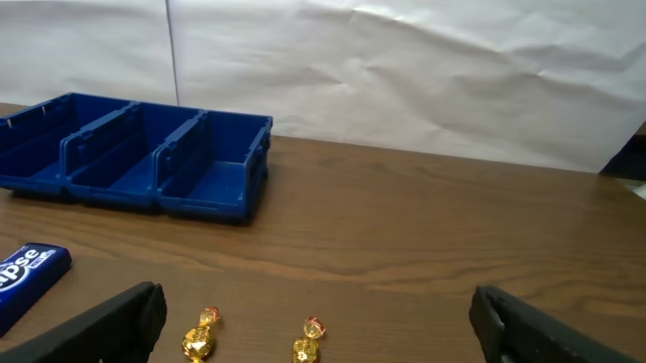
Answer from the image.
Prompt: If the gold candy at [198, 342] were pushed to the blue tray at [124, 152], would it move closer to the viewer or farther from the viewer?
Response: farther

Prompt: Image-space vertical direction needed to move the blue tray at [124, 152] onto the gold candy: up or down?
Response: down

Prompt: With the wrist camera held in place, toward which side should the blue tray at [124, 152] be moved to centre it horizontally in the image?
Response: right

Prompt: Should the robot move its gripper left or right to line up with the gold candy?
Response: left

